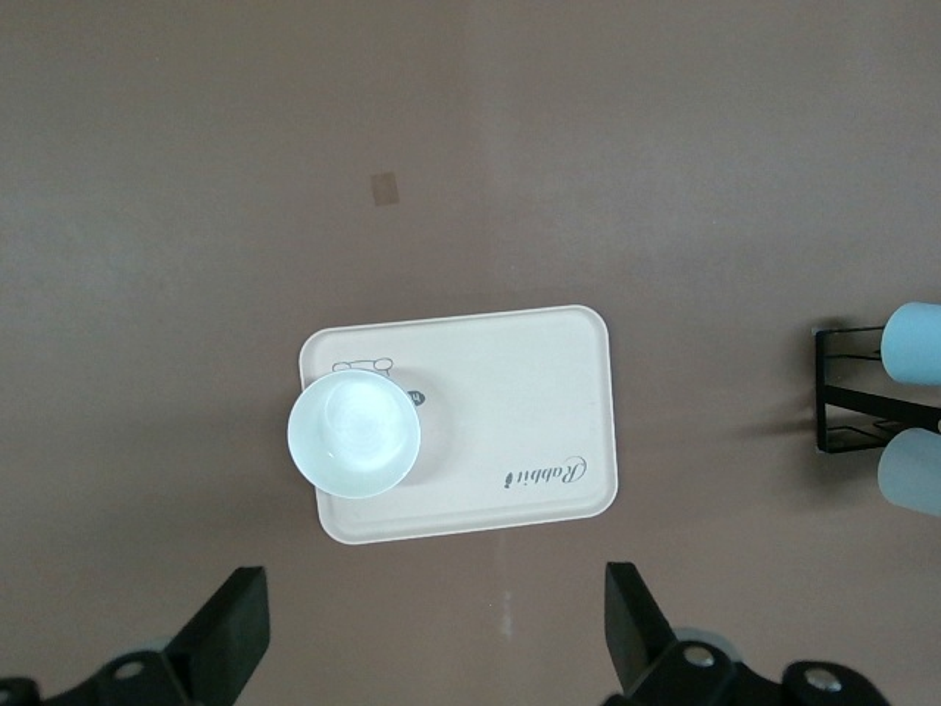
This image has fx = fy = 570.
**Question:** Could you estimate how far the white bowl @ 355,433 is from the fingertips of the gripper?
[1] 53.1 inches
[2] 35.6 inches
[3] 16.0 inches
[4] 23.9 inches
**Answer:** 3

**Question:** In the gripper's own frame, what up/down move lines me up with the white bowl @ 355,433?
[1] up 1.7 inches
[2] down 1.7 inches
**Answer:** 2

